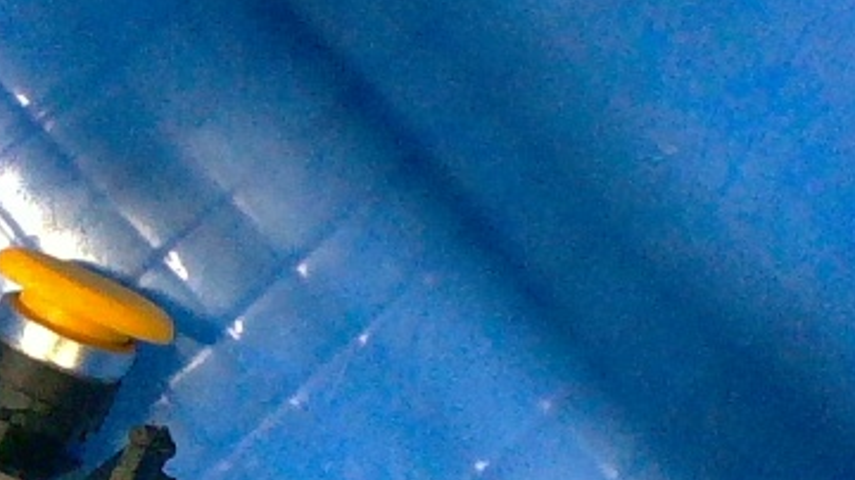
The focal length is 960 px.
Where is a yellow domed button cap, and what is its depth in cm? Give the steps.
Position in the image: (84, 305)
Edges: (66, 335), (94, 274)
Size in the image = √((94 - 66)² + (335 - 274)²) = 67 px
True size ≈ 1.3 cm
Distance from the camera = focal length × true size / size in the image = 960 × 1.3 / 67 = 18.6 cm
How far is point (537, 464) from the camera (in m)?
0.223
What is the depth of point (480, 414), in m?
0.223
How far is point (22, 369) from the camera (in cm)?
18.7
